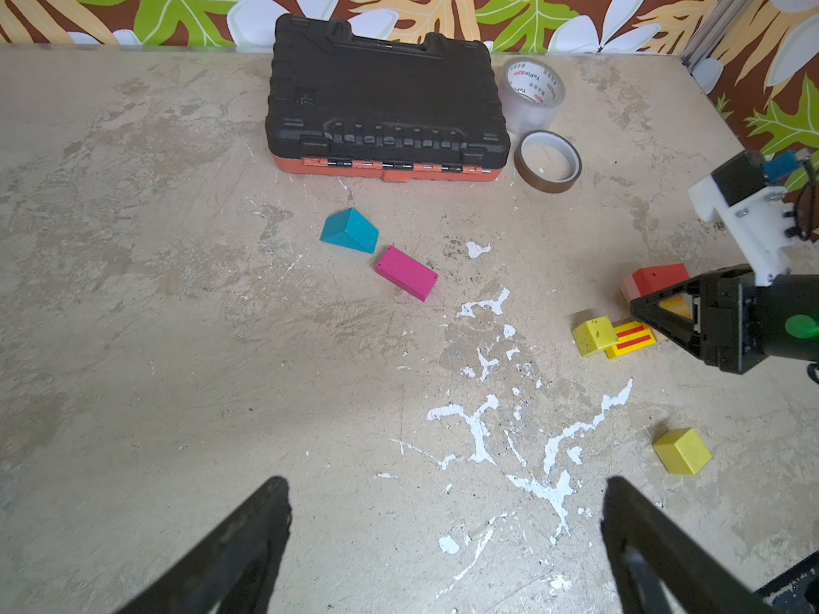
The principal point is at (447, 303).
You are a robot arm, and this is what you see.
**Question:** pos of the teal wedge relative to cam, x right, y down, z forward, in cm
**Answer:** (-9.8, -6.9, 35.1)

